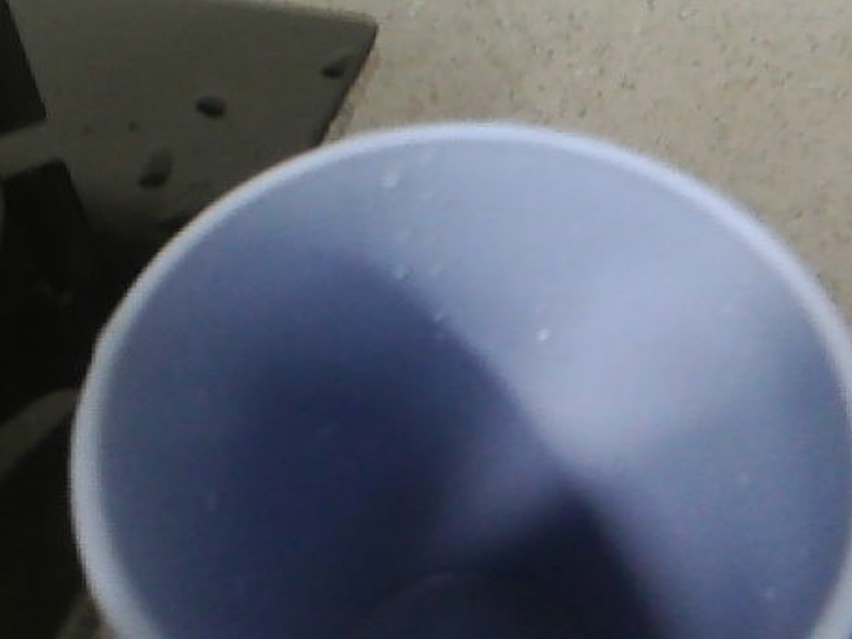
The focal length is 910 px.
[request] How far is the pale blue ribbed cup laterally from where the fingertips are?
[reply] right by 0.2cm
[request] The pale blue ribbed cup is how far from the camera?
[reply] approximately 13.7cm
